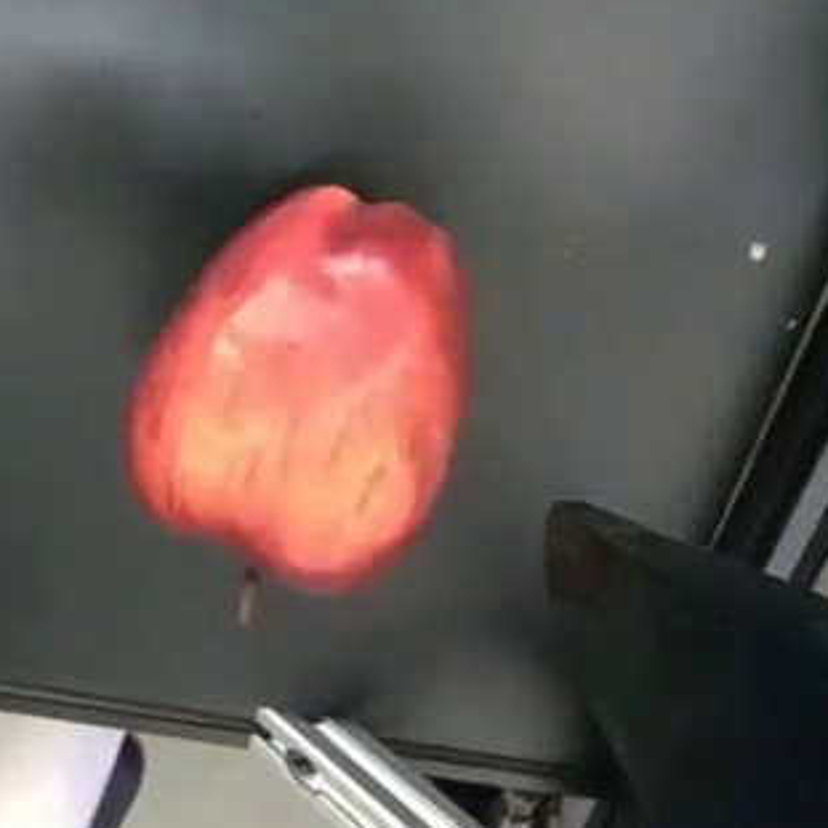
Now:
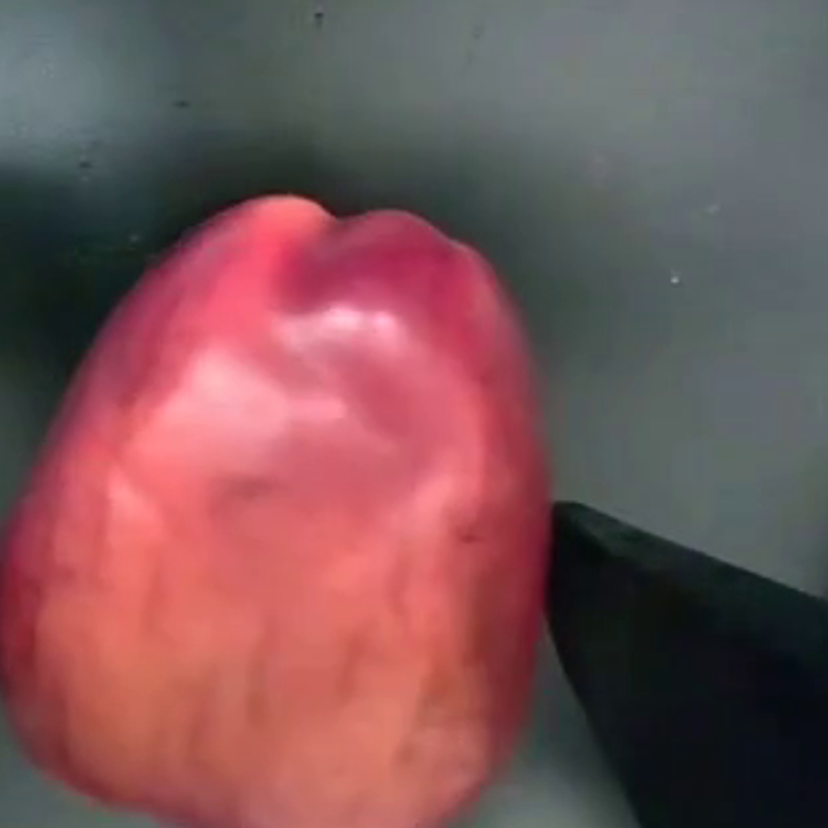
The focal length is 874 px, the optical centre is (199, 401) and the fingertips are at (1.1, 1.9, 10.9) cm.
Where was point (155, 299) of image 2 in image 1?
[249, 240]
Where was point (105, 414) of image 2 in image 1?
[213, 301]
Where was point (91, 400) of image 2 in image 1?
[206, 293]
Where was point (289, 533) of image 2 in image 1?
[313, 373]
